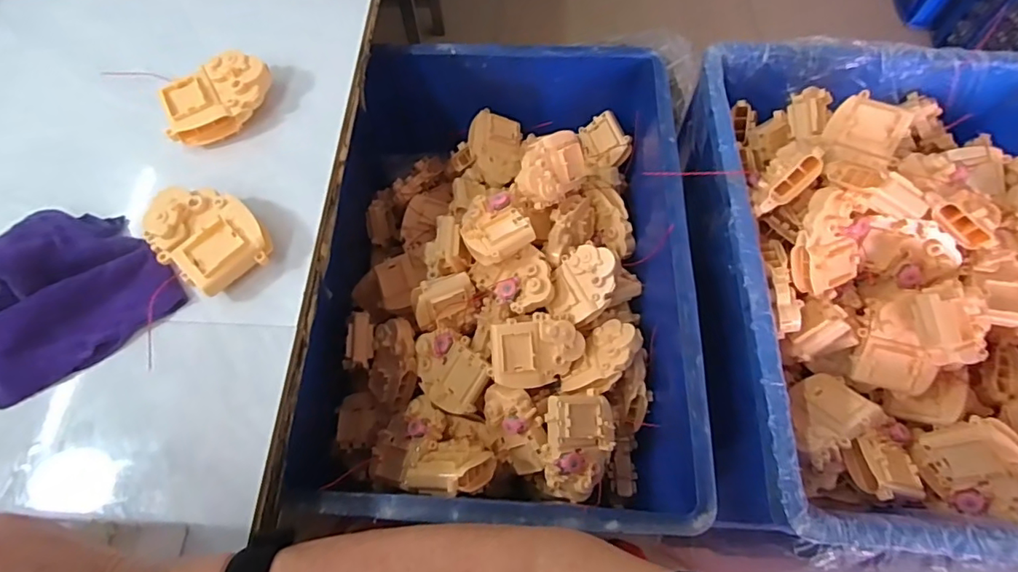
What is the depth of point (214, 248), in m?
0.397
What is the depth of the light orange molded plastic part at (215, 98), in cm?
47.3
